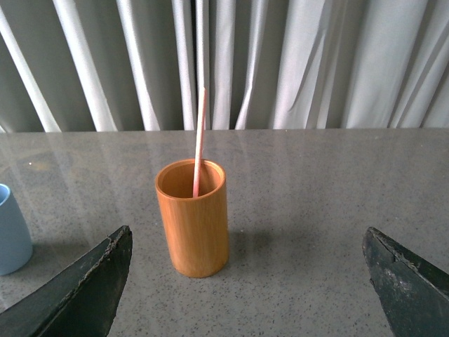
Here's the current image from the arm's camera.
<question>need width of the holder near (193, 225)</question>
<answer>Around 74 millimeters</answer>
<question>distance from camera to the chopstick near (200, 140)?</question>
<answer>Around 340 millimeters</answer>
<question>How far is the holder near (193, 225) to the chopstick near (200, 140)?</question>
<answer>Around 102 millimeters</answer>
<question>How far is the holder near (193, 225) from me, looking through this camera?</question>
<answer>Around 304 millimeters</answer>
